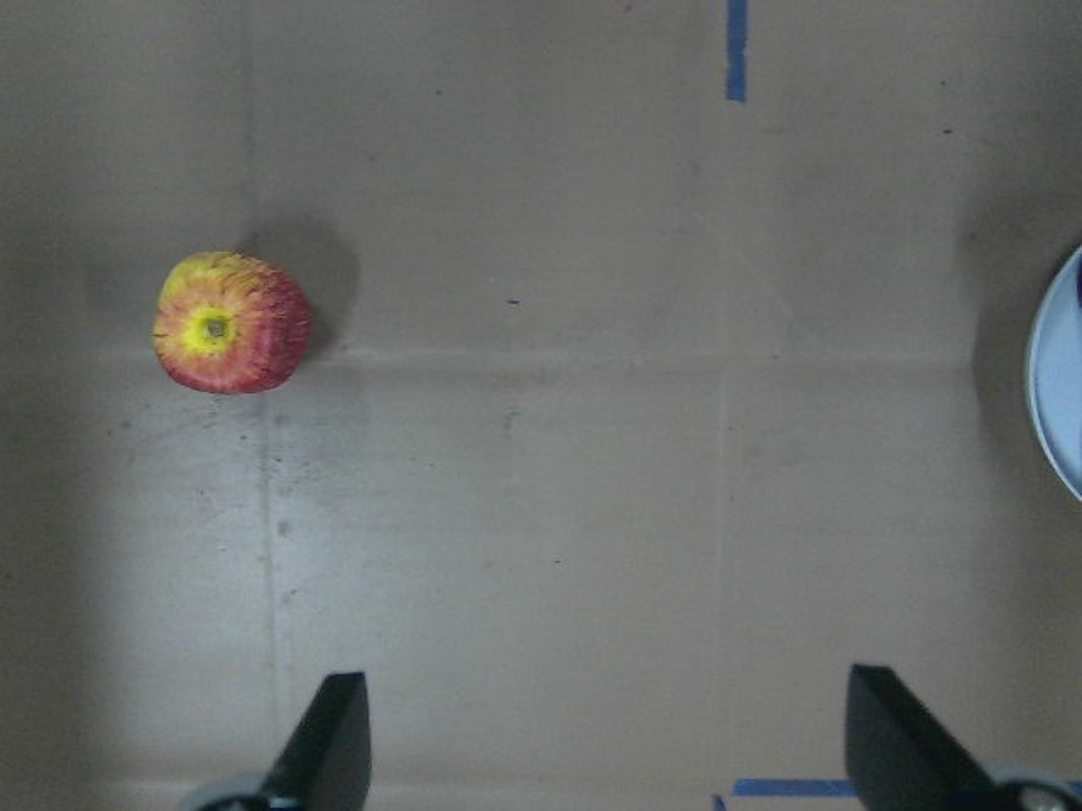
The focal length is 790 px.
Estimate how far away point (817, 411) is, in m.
0.410
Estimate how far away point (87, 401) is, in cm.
41.5
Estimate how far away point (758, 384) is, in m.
0.409
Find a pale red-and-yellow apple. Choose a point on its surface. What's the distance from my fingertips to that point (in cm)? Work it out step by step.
Where the fingertips would meet: at (602, 690), depth ≈ 16.0 cm
Pale red-and-yellow apple: at (234, 316), depth ≈ 34.9 cm
Ahead = object depth - fingertip depth = 34.9 - 16.0 = 18.9 cm
Right of the fingertips ≈ -15.0 cm
Down from the fingertips ≈ -9.8 cm
Straight-line distance = sqrt(ahead^2 + right^2 + down^2) = sqrt(18.9^2 + (-15.0)^2 + (-9.8)^2) = 26.0 cm
